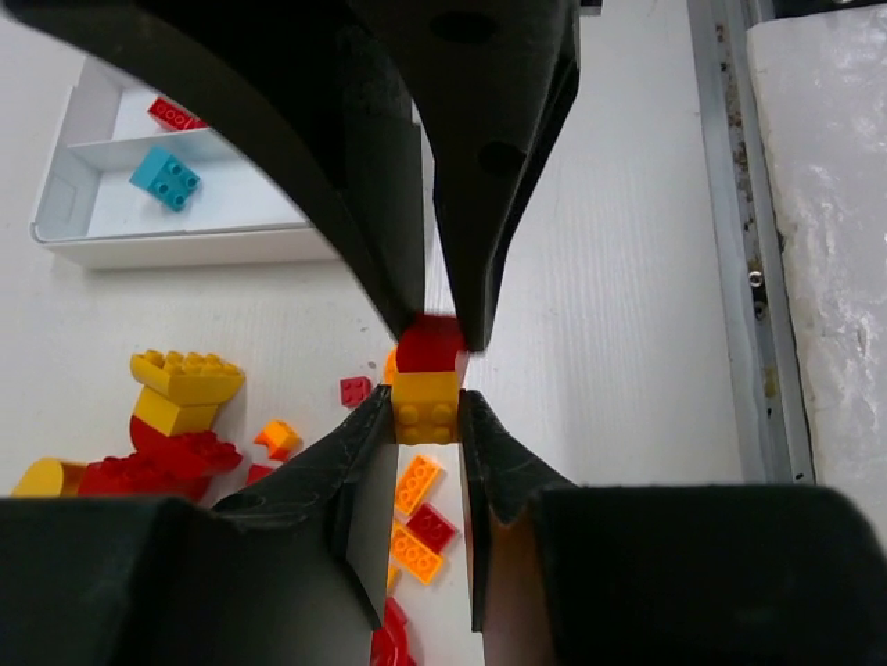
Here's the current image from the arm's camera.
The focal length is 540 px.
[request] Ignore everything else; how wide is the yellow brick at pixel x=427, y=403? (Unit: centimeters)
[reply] 1.5 cm
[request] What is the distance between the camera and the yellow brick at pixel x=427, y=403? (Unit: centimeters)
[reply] 12.7 cm
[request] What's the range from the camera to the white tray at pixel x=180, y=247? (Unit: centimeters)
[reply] 35.7 cm
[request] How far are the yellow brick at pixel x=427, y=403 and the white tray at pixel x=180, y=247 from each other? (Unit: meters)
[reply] 0.297 m
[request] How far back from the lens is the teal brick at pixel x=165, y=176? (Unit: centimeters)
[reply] 37.3 cm
